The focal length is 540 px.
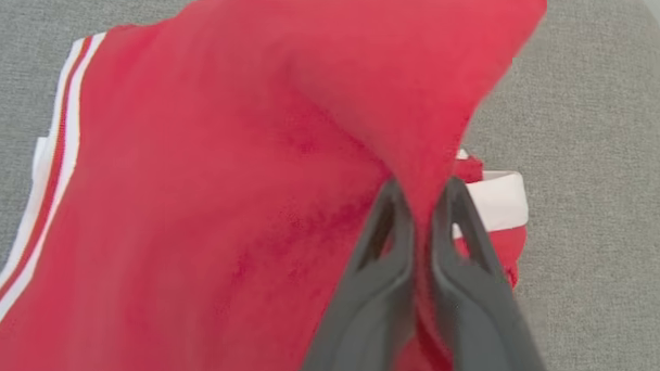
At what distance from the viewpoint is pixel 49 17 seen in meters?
0.30

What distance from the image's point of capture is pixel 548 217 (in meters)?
0.28

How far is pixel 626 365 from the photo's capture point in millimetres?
265

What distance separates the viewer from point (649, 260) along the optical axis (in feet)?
0.93

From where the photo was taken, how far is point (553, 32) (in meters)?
0.33

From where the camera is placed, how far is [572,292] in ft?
0.90

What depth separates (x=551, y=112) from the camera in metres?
0.31
